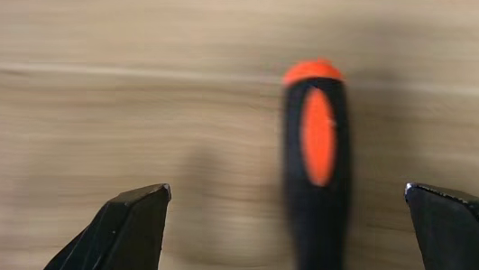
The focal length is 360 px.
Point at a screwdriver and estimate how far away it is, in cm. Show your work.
Pixel: (317, 129)
Edge pixels: (286, 208), (348, 208)
Span in pixels = 348 - 286 = 62 px
Real span ≈ 2.0 cm
Distance from the camera = focal length × real span / span in pixels = 360 × 2.0 / 62 = 11.6 cm
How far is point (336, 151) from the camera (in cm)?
11.6
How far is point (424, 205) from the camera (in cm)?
9.4
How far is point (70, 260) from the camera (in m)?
0.064
